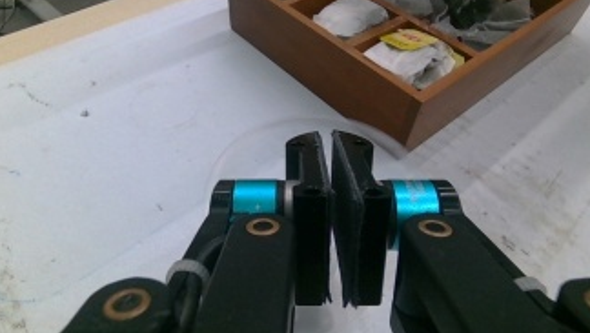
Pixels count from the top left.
Give the depth of the point at (516, 10) relative to the camera. A rough figure will do. Answer: about 31 centimeters
Which is nearer in depth, the point at (423, 19) or the point at (308, 226)? Answer: the point at (308, 226)
Depth estimate for the point at (543, 128), please. A rough figure will do. Answer: about 29 centimeters
Find the distance between the point at (0, 110) and the camera. A rough figure will do. Answer: about 27 centimeters
I'd like to know how much farther the point at (306, 117) is than the point at (13, 262) from where the camera is. A rough figure will do. Answer: about 8 centimeters
